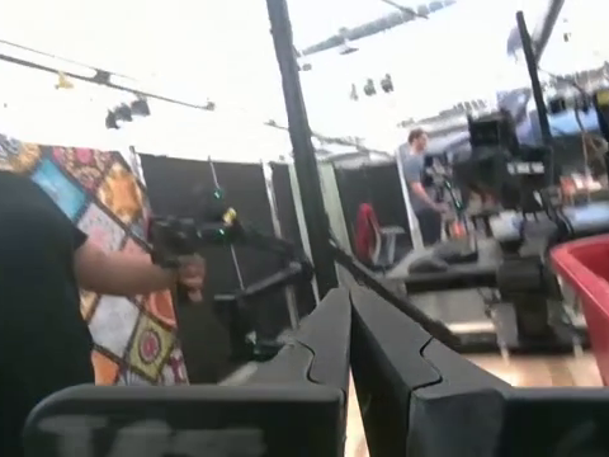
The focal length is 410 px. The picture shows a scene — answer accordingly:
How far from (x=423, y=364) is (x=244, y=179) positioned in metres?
3.799

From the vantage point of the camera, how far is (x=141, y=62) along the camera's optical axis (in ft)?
10.378

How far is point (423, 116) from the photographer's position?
4.676 meters

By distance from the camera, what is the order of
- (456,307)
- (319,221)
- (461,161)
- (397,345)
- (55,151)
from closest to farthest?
1. (397,345)
2. (461,161)
3. (319,221)
4. (456,307)
5. (55,151)

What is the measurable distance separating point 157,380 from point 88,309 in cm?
69.3

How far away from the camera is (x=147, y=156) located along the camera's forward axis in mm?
2854

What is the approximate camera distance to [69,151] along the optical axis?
2.296 metres

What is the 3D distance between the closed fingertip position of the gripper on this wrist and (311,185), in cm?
72.1

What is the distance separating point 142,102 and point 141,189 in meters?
0.813

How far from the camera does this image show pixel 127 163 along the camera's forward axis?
268.1 centimetres

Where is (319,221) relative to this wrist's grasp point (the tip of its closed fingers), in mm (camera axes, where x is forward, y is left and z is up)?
(713, -17, 33)

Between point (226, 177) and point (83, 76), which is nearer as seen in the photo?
point (83, 76)

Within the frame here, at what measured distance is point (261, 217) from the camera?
391.7 centimetres

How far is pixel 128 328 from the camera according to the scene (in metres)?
2.514

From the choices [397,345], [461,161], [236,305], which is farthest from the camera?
[236,305]

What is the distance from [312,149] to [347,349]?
2.572 ft

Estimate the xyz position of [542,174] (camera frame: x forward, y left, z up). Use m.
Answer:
(0.571, -0.336, 0.076)

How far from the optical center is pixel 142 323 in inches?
102.75

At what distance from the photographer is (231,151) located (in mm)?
3835

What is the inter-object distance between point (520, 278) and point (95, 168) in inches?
95.74

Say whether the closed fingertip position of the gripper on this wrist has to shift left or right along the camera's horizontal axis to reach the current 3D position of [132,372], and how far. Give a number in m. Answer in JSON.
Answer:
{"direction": "left", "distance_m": 1.051}

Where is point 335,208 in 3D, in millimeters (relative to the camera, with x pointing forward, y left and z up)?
(5013, -380, 238)

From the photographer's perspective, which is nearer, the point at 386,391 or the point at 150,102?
the point at 386,391

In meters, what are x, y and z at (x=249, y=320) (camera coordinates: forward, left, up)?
(0.975, 0.131, -0.218)

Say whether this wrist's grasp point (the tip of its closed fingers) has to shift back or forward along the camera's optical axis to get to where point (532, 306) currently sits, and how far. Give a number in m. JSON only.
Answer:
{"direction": "forward", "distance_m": 0.577}

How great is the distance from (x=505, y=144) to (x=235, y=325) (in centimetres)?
69.3

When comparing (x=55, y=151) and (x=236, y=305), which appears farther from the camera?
(x=55, y=151)
